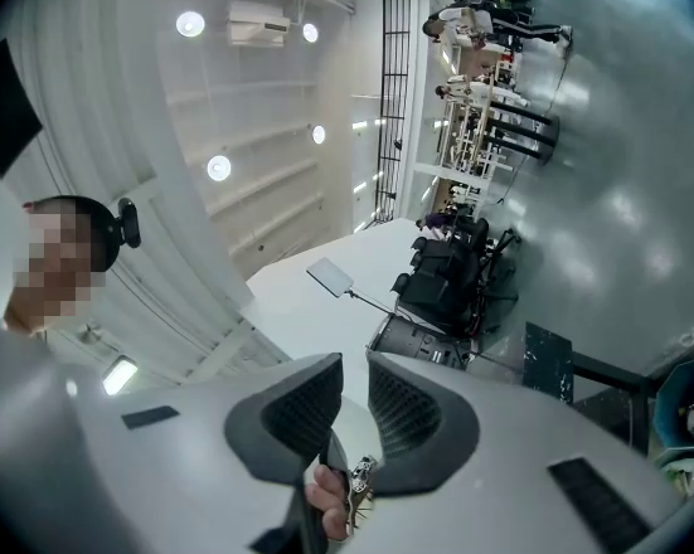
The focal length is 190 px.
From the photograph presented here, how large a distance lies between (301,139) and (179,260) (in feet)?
21.820

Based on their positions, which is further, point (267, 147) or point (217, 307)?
point (267, 147)

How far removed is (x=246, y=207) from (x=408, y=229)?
506.0cm

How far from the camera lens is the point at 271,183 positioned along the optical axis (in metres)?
5.830

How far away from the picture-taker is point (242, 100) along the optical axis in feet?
11.576

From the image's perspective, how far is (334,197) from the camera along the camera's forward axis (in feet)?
26.471

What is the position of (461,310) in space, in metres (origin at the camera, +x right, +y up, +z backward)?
(1.178, -0.361, -1.780)

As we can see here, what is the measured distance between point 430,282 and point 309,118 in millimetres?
7202

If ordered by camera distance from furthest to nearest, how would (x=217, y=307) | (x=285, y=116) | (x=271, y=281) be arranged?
(x=285, y=116) > (x=271, y=281) > (x=217, y=307)

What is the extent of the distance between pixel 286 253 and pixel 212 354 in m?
6.022

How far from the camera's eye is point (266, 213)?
629.0cm

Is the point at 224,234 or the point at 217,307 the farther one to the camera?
the point at 224,234

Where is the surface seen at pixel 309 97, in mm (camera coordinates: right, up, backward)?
(-1405, 6317, -5028)

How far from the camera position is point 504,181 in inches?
112.04

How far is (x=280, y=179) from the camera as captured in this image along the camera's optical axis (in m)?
6.056

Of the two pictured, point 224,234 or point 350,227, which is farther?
point 350,227

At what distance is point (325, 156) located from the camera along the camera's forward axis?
22.588ft

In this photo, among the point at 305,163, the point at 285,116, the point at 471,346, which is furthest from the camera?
the point at 305,163

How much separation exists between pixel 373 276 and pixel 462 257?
1385 mm

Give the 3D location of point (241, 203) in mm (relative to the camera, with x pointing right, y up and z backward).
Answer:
(-3376, 2283, -5330)

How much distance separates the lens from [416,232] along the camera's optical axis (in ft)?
13.694

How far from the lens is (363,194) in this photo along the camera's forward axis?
27.535 feet

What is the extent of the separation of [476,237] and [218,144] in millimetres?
6071
